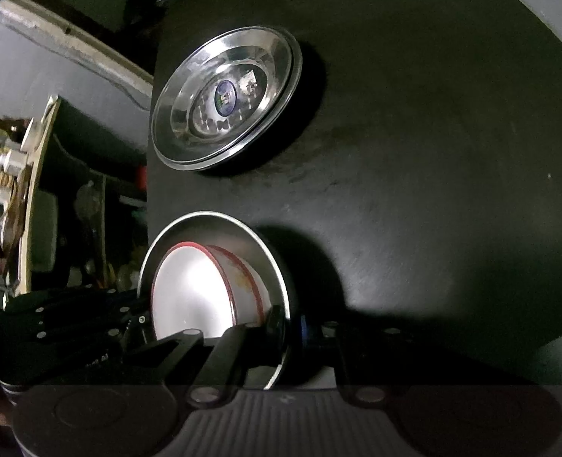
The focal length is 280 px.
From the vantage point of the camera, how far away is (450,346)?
13.3cm

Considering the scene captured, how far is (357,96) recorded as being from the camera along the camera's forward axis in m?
0.19

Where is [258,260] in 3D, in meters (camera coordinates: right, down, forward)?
(-0.012, 0.017, 0.149)

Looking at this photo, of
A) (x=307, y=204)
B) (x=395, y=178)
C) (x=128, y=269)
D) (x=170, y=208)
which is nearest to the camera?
(x=395, y=178)

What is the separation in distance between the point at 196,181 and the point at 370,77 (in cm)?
17.4

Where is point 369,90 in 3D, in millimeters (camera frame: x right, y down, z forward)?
(67, -106, 190)

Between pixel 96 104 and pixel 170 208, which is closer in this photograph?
pixel 170 208

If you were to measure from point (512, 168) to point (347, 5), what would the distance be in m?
0.23

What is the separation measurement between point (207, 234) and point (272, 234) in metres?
0.05

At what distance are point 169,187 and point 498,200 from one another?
10.96 inches

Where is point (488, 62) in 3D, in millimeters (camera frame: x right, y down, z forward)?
(163, -135, 149)

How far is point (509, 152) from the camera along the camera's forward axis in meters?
0.14

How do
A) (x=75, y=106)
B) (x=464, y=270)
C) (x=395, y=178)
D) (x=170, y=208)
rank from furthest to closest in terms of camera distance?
(x=75, y=106)
(x=170, y=208)
(x=395, y=178)
(x=464, y=270)

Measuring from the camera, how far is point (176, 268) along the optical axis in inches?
6.03

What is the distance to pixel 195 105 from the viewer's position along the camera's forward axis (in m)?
0.26

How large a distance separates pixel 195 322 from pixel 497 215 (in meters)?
0.19

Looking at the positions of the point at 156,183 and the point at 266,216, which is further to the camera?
the point at 156,183

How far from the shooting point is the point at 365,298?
0.536 feet

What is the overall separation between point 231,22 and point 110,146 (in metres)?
1.03

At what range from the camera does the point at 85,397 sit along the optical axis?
1.69 inches

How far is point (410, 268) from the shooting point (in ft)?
0.51

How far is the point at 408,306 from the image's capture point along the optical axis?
5.92 inches

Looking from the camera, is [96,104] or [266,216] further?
[96,104]
